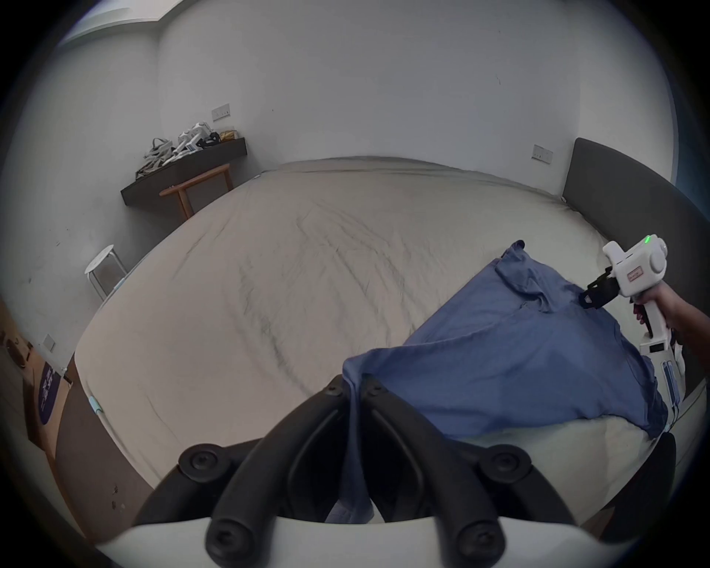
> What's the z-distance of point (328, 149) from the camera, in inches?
44.9in
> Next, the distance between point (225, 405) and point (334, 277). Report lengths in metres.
0.250m
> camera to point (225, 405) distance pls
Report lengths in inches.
7.5in
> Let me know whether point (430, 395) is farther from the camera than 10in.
no
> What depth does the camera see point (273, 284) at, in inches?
13.4in
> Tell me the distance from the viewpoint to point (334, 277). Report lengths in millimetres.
348mm
